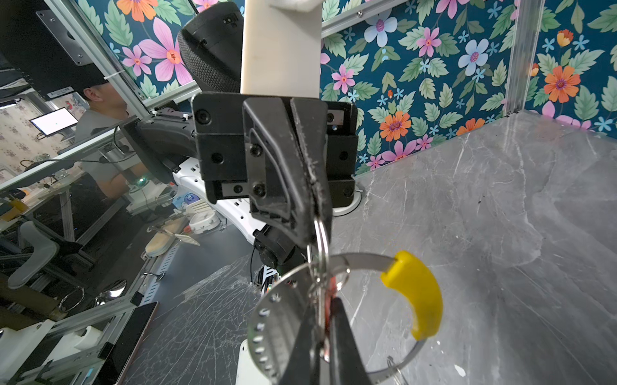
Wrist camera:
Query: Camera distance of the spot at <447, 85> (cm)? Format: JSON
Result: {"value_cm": 66.1}
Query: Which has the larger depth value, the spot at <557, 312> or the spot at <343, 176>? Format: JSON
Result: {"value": "spot at <557, 312>"}
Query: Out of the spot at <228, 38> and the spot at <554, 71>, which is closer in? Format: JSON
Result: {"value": "spot at <228, 38>"}
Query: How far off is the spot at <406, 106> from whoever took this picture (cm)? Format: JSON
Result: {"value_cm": 67.8}
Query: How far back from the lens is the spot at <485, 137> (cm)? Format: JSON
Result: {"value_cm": 62.2}
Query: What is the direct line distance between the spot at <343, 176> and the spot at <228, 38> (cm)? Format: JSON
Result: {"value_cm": 13.9}
